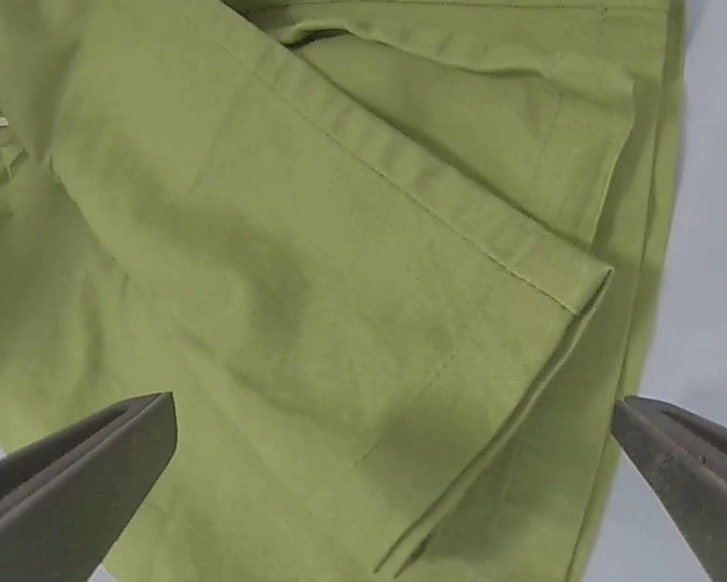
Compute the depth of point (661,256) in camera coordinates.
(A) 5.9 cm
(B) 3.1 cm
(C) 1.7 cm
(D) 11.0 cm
(D) 11.0 cm
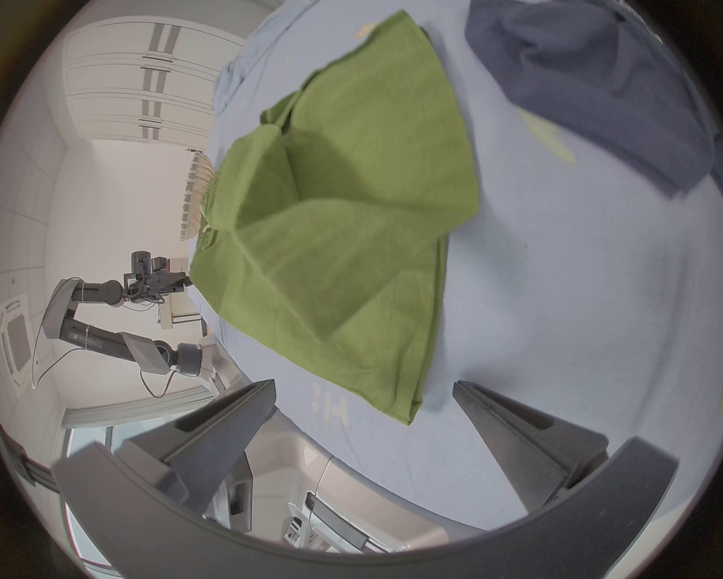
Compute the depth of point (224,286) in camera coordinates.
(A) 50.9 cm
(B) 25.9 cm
(B) 25.9 cm
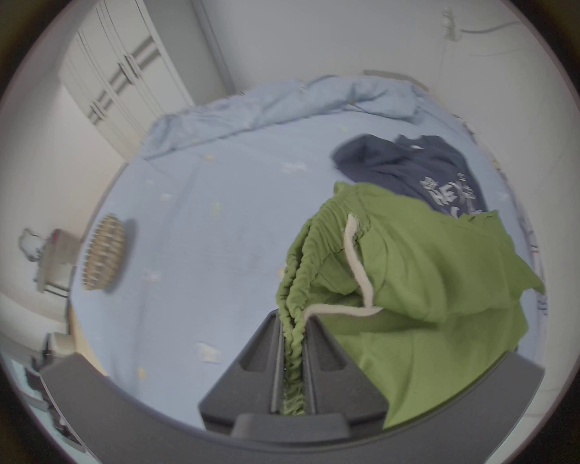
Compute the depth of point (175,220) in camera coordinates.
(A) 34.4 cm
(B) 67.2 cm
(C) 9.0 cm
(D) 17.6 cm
(A) 34.4 cm
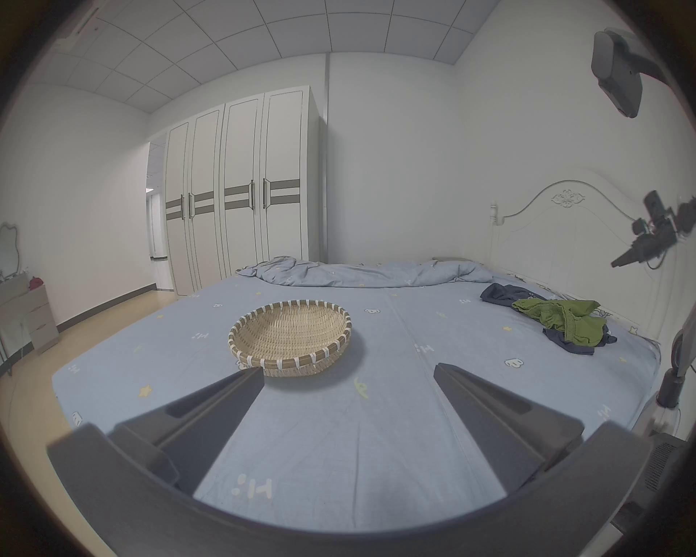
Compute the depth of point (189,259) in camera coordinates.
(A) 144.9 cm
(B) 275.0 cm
(A) 144.9 cm
